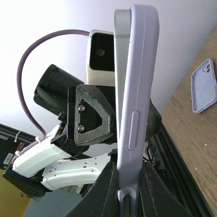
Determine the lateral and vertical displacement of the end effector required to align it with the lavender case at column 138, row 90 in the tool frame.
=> Right: 0.3cm and up: 4.8cm
